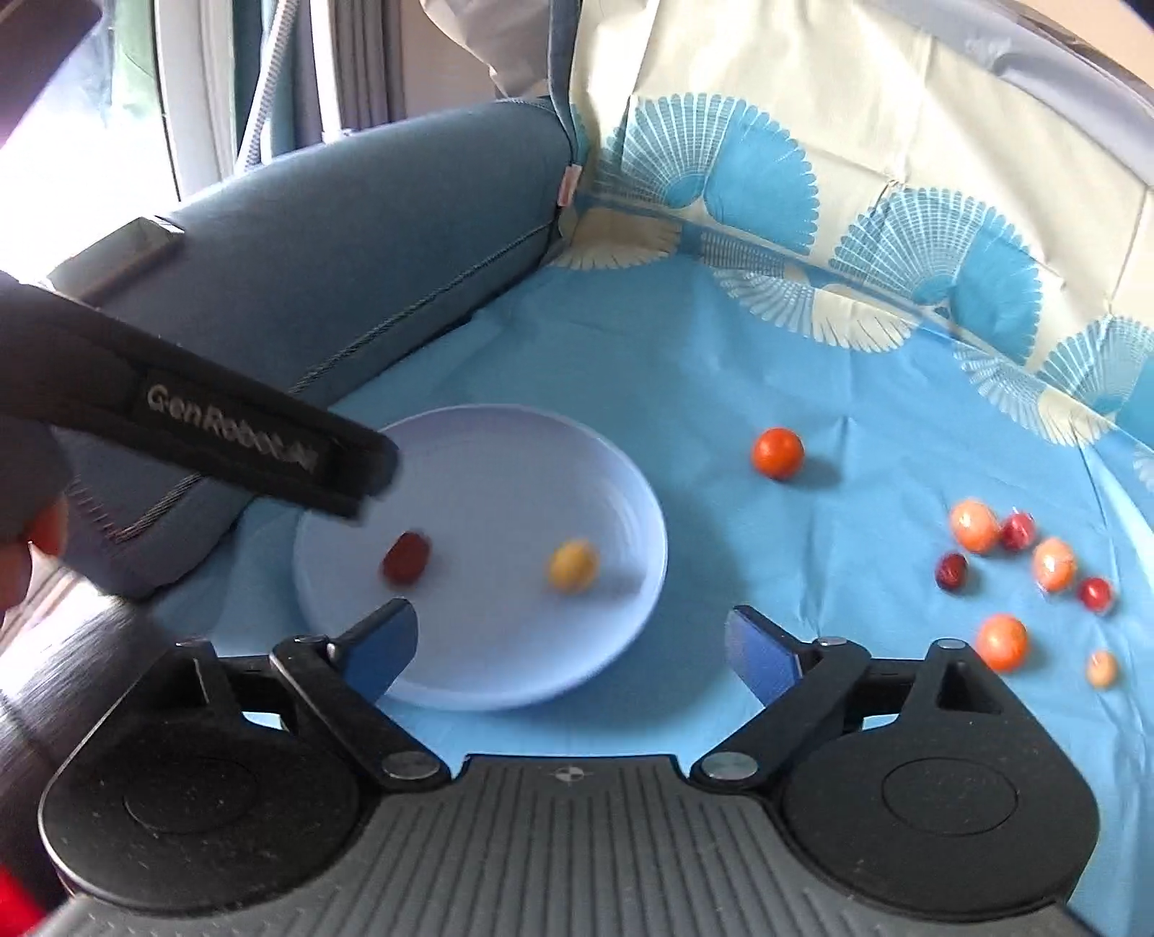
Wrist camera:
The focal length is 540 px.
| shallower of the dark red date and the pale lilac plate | dark red date |
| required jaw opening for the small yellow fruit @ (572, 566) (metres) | 0.027 |
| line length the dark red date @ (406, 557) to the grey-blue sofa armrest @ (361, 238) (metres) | 0.239 |
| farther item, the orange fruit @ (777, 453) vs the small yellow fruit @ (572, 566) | orange fruit |
